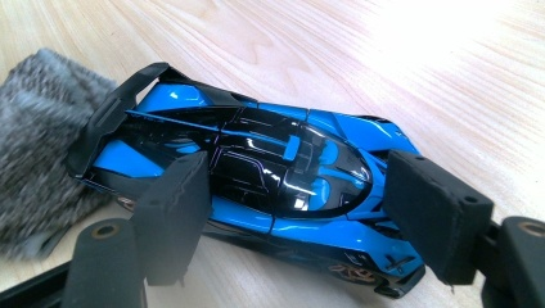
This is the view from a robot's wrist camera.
I want the one farther from the camera, the spot at <399, 35> or the car at <270, 161>.
Answer:
the spot at <399, 35>
Depth of the spot at <54, 194> from the viewer? In millimetres, please.
Answer:
117 mm
Find the distance between the cloth at <39, 128> and the camera. In millimetres, please.
Answer:
110 mm
The spot at <325, 112> vs the spot at <329, 189>, which is nearer the lens?
Answer:
the spot at <329, 189>
Please report the distance between the lens and the spot at <501, 54>. In millimetres, please.
Answer:
183 mm
Looking at this photo, what's the depth of the spot at <284, 275>? In millimetres, please.
Answer:
111 mm
How far off is the cloth at <39, 128> from the car at <270, 161>? In millimetres, please.
Answer:
93 mm
